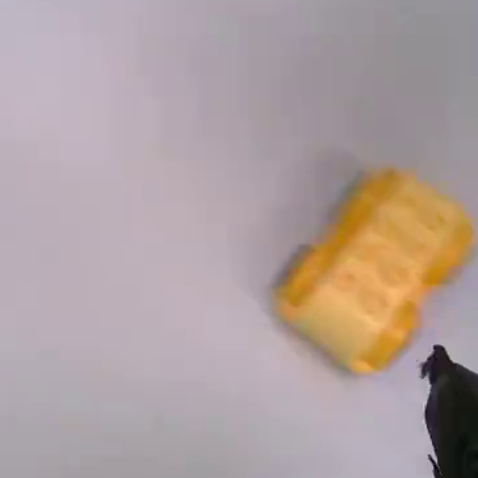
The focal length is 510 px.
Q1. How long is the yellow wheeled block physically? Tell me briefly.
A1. It measures roughly 9.1 cm.

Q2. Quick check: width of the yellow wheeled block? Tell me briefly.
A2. Probably around 5.2 cm.

